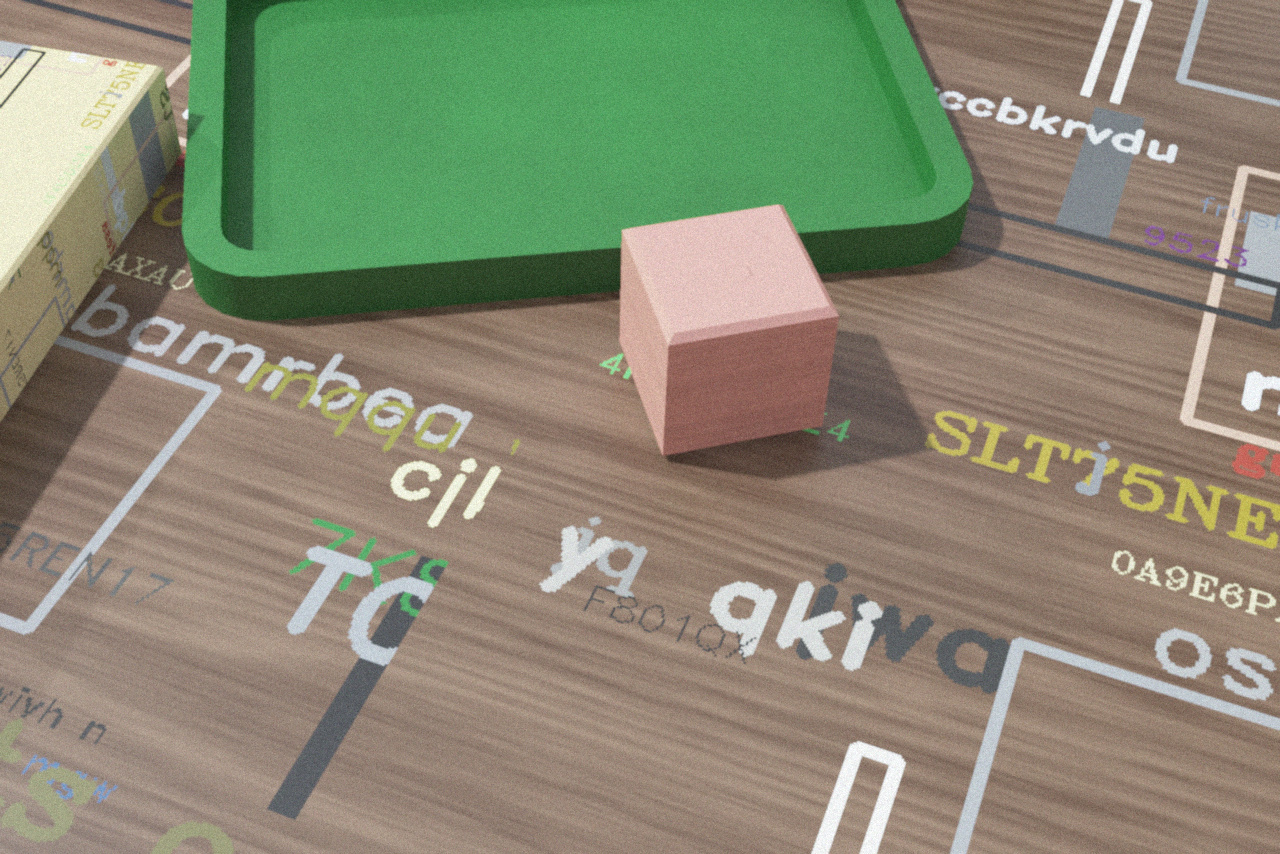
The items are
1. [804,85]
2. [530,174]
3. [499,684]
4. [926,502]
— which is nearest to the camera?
[499,684]

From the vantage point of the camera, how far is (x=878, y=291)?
32.6cm

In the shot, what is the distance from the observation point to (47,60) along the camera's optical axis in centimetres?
33.2

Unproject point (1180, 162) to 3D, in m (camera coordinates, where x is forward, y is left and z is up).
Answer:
(0.356, -0.114, 0.056)

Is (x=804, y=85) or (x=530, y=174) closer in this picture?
(x=530, y=174)

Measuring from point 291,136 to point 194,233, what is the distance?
43 mm

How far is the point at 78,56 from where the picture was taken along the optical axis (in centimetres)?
33.4

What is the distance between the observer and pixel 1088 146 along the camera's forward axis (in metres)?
0.358

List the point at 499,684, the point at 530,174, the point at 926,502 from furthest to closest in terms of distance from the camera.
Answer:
the point at 530,174
the point at 926,502
the point at 499,684

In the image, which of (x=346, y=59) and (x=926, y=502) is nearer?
(x=926, y=502)

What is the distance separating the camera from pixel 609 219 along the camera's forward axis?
0.334m

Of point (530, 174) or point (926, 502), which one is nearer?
point (926, 502)

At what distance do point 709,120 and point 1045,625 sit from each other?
13.8 cm

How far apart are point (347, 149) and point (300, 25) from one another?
0.047 metres

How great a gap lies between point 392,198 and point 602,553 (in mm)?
97

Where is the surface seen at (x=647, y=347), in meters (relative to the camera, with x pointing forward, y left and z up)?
(0.290, -0.001, 0.014)

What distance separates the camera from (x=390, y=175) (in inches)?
13.44

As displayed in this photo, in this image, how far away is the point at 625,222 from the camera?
12.63 inches

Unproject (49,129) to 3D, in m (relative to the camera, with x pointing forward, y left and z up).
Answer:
(0.318, 0.111, 0.056)

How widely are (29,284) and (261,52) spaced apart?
9.5cm

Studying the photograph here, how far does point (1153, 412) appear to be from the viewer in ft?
1.003

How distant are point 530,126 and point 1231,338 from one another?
5.76 inches

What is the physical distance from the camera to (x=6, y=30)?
37.8 cm
